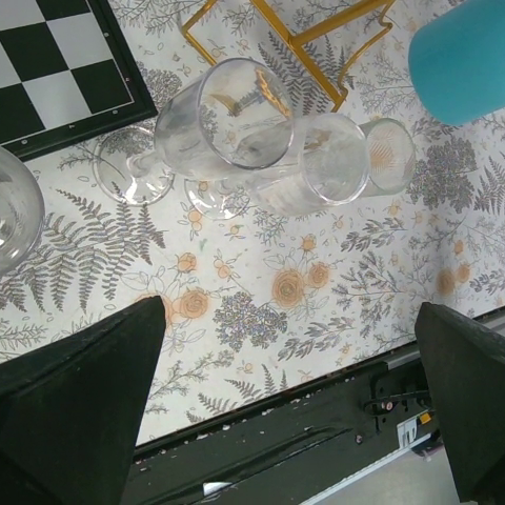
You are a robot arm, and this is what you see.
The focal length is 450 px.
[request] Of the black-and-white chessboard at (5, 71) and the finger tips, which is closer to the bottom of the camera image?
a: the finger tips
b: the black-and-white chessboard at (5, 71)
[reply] a
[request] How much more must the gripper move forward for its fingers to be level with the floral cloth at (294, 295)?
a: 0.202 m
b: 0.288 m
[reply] a
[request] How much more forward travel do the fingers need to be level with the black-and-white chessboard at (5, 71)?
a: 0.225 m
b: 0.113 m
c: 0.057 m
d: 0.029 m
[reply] a
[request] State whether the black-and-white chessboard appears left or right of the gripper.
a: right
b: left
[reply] b
